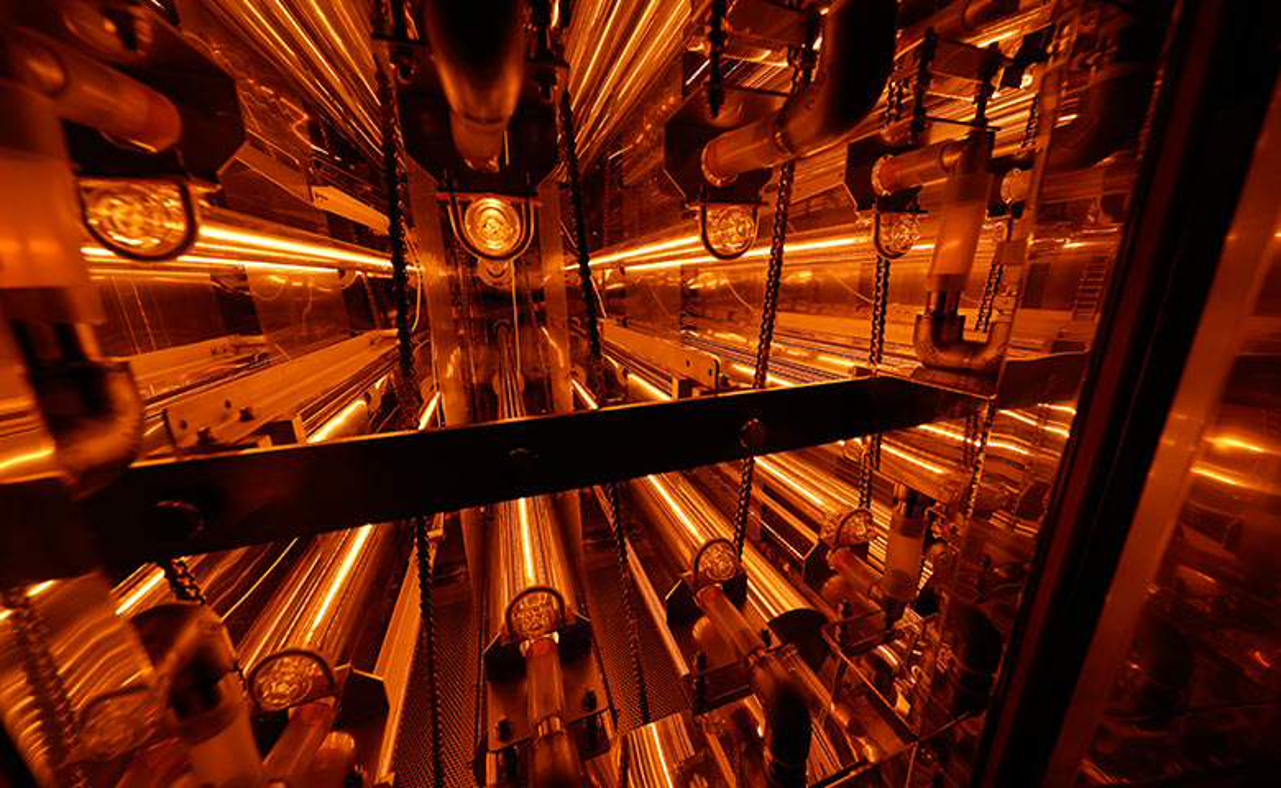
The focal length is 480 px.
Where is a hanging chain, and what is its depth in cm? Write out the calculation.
Pixel: (408, 383)
Edges: (381, 9), (440, 783)
Span in the image = sqrt((440 - 381)**2 + (783 - 9)**2) = 776 px
Real span ~ 70.0 cm
Distance = focal length * real span / span in the image = 480 * 70.0 / 776 = 43.3 cm
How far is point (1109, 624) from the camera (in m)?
0.42
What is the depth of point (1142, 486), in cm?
38.5
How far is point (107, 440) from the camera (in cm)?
28.6
